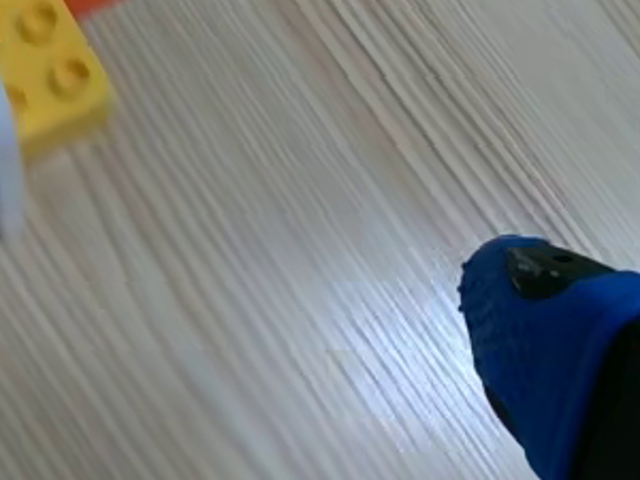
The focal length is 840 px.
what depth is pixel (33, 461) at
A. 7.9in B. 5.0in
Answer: A. 7.9in
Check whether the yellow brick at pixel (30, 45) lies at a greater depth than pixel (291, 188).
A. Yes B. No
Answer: B. No
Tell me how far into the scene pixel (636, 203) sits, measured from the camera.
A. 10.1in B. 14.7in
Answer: A. 10.1in
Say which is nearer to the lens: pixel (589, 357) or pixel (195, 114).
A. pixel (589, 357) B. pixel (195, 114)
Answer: A. pixel (589, 357)
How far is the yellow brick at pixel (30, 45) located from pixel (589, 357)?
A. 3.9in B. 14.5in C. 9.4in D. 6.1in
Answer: D. 6.1in
